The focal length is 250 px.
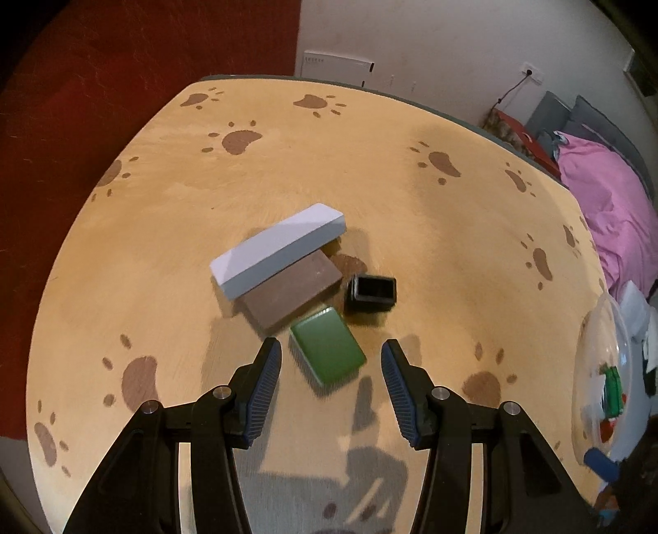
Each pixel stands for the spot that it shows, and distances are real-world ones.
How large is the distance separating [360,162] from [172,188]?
17.6cm

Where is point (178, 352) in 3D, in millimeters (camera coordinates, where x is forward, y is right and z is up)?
(136, -96, -47)

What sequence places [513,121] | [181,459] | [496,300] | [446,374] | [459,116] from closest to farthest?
[181,459] → [446,374] → [496,300] → [513,121] → [459,116]

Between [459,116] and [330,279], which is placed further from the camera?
[459,116]

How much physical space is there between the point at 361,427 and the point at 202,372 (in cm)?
10.3

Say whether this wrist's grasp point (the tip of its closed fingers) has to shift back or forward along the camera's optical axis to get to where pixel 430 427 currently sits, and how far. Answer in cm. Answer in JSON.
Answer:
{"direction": "back", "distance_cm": 6.8}

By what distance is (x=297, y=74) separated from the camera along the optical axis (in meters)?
1.154

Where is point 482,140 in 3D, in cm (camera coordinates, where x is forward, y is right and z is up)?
(30.1, 23.8, 21.7)

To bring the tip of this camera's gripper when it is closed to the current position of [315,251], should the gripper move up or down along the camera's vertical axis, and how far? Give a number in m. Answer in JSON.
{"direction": "up", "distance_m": 0.053}

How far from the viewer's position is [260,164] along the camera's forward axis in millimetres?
205

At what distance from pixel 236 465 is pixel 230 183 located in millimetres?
210

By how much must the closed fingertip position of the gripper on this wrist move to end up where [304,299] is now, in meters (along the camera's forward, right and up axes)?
(0.019, -0.015, 0.023)

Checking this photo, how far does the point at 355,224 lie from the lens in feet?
0.631

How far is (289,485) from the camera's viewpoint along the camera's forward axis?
0.376 feet

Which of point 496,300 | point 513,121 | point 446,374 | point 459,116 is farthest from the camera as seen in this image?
point 459,116

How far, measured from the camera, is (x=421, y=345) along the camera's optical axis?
0.162 metres

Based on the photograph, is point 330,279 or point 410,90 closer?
point 330,279

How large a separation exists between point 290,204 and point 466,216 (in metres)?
0.166

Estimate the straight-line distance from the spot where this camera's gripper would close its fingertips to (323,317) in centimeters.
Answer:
1.7

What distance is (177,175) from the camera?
0.625 ft

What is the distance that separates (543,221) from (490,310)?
0.205m

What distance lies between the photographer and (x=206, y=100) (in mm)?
249

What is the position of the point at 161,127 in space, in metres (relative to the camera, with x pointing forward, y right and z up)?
(0.220, -0.208, 0.188)

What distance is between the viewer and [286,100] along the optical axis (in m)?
0.259

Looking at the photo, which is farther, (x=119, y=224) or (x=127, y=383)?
(x=119, y=224)

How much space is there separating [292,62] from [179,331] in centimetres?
145.6

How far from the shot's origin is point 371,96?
29.1 centimetres
